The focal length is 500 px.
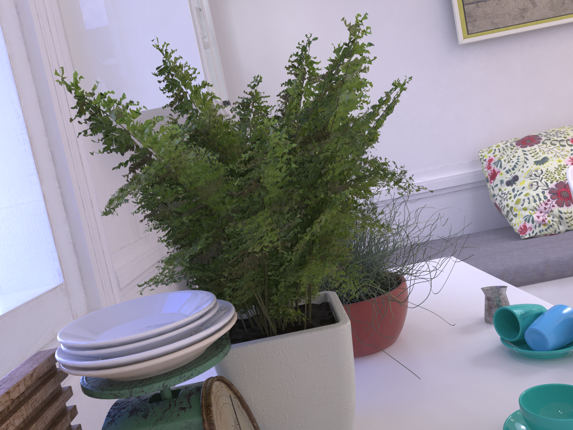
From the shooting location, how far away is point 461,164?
8.24 ft

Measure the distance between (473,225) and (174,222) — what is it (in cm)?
231

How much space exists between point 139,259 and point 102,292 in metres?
0.33

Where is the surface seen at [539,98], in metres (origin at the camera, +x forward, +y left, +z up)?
(2.49, -1.27, 0.59)

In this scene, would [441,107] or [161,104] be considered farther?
[441,107]

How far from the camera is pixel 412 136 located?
250 cm

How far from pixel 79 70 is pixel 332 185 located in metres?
1.30

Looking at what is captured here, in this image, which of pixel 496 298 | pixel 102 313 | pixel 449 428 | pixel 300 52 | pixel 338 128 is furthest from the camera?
pixel 300 52

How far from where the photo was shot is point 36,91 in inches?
51.7

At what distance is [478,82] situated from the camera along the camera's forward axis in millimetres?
2481

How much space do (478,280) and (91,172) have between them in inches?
43.2

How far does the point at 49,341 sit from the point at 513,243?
68.1 inches

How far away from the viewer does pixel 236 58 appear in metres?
2.44

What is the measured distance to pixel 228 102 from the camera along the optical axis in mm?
1909

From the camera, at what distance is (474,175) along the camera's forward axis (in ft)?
8.20

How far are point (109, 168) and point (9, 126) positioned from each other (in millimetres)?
456

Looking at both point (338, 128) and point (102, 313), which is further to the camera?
point (102, 313)

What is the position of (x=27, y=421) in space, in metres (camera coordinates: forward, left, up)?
(0.40, 0.21, -0.17)

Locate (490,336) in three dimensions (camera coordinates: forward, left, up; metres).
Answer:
(0.86, -0.36, -0.21)

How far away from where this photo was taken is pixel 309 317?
2.00 feet

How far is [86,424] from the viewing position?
114 centimetres

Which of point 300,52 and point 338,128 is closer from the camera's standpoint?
point 338,128

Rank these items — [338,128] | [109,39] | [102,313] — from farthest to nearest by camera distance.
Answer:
[109,39] → [102,313] → [338,128]
